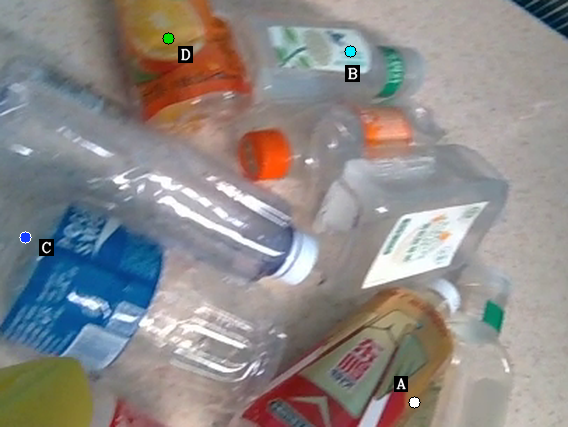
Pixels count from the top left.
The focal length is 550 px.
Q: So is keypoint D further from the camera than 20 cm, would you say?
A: Yes.
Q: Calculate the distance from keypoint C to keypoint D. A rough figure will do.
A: The distance is about 12 cm.
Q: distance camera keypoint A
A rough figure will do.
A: I'd estimate 31 cm.
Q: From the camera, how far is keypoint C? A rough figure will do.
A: Somewhere near 24 cm.
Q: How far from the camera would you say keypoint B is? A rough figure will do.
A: The depth is 35 cm.
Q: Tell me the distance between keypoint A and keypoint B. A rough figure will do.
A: The distance is about 22 cm.
